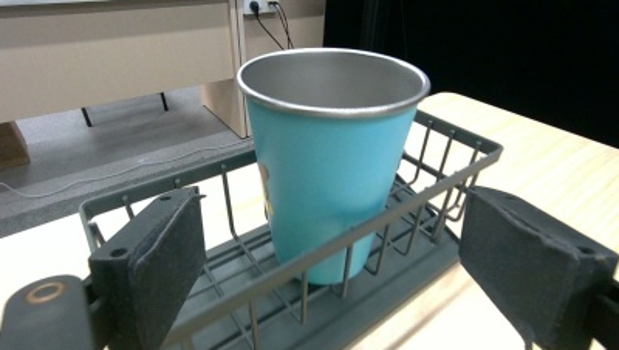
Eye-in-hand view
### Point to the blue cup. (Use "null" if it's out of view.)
(x=330, y=160)

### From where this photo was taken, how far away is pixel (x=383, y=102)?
19.1 cm.

